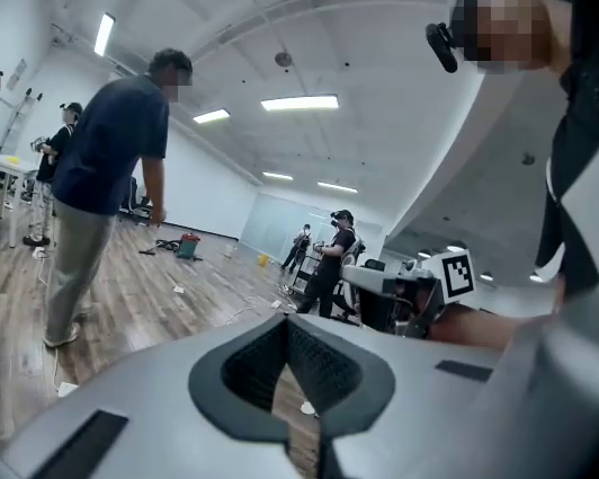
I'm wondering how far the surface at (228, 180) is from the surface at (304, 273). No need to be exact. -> Roughly 515 cm.
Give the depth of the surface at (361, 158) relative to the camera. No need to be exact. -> Roughly 445 cm.
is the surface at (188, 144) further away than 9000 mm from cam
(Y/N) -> N.
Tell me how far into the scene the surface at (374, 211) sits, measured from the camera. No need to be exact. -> Roughly 587 cm.
